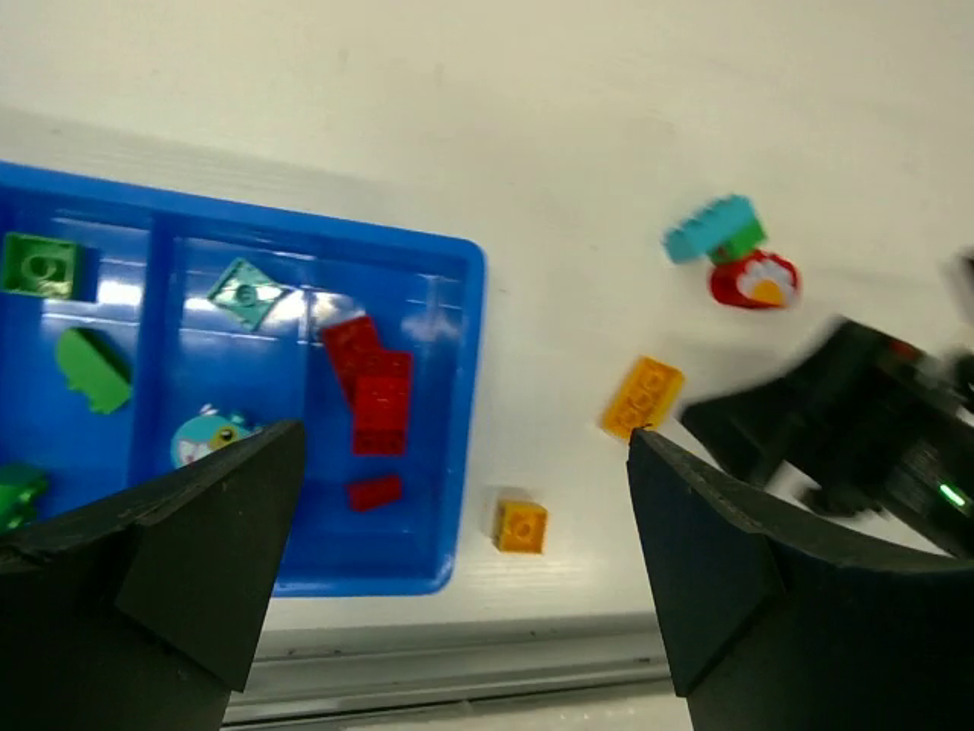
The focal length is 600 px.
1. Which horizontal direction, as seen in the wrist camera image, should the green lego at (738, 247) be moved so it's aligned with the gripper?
left
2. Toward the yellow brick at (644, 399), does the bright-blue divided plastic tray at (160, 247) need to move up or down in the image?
down
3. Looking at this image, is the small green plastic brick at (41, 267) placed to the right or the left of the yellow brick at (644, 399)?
left
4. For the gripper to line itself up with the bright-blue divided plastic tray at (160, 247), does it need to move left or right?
left
